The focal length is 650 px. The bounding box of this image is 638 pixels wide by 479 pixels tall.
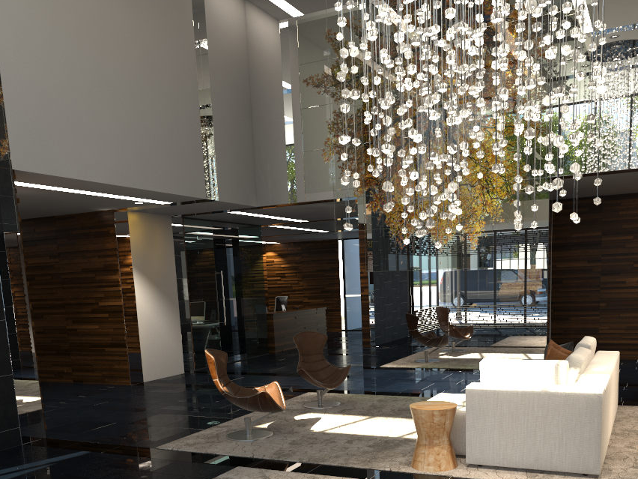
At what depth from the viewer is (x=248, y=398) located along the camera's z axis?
6.16 m

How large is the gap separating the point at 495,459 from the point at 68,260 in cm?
847

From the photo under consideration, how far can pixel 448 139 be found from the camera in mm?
8690

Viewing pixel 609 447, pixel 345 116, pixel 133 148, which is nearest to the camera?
pixel 345 116

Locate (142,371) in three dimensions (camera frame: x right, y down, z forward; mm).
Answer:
(-3018, 2216, 10923)

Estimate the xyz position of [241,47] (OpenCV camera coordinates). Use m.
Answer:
(-1.19, -2.87, 11.07)

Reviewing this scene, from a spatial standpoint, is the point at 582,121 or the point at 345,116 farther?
the point at 582,121

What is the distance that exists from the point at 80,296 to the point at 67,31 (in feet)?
14.9

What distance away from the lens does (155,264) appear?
1138 centimetres

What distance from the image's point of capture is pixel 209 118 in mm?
10124

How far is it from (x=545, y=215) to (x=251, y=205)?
4.59 meters

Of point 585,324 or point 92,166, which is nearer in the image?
point 92,166

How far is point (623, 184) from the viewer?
32.9 ft

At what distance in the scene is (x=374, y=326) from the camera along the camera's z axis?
10023mm

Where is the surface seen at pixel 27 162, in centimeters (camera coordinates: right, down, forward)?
(-302, -75, 719)

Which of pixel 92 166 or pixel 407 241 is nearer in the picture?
pixel 407 241

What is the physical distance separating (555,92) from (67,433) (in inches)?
247

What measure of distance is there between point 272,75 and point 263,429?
20.2ft

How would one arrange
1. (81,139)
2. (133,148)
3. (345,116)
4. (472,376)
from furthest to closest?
(472,376), (133,148), (81,139), (345,116)

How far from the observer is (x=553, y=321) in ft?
38.0

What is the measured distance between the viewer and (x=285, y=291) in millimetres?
20908

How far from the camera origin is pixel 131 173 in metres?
8.55

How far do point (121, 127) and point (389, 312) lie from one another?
4462 millimetres
